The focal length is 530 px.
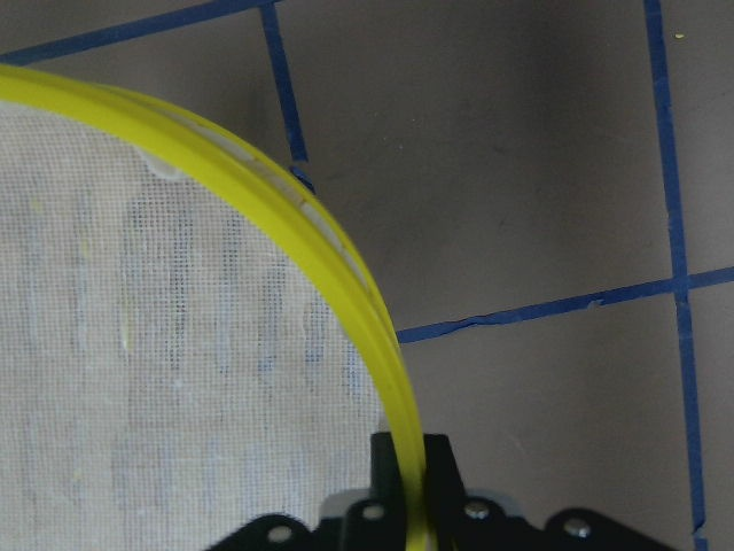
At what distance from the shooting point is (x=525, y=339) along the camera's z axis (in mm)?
377

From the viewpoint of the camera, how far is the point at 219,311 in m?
0.15

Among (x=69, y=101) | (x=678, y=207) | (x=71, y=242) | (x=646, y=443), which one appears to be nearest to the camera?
(x=69, y=101)

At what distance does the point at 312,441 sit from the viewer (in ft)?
0.51

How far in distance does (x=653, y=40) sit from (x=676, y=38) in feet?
0.05

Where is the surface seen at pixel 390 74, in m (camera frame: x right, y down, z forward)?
(0.014, -0.129, 0.343)

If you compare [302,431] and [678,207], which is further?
[678,207]

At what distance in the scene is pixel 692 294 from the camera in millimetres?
367

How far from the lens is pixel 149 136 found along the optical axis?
96 millimetres

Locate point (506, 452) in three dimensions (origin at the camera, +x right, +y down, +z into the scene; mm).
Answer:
(101, 131, 395)

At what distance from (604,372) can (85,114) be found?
37.3 cm

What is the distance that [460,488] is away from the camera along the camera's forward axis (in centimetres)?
12.5

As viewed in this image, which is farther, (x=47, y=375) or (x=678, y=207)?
(x=678, y=207)

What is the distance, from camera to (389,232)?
364mm

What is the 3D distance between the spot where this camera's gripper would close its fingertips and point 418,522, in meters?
0.03

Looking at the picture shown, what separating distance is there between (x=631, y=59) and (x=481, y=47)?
0.10m

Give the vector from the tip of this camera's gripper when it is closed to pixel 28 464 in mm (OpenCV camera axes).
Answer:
(-117, 0, 3)

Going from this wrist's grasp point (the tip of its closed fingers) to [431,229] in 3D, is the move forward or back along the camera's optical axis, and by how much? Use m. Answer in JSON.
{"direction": "forward", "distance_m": 0.202}

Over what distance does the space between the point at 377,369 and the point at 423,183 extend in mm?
265

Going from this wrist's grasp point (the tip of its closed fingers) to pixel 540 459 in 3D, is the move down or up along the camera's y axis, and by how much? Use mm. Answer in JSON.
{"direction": "down", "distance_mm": 79}

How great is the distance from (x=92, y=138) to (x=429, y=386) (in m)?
0.30

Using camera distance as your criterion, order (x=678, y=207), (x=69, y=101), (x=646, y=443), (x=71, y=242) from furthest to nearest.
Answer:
(x=646, y=443), (x=678, y=207), (x=71, y=242), (x=69, y=101)

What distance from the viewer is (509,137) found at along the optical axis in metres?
0.35

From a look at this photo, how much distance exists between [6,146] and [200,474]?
10.6cm

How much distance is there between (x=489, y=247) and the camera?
1.194 ft

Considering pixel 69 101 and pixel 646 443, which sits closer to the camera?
pixel 69 101

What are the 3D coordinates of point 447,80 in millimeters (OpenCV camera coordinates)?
(50, -125, 343)
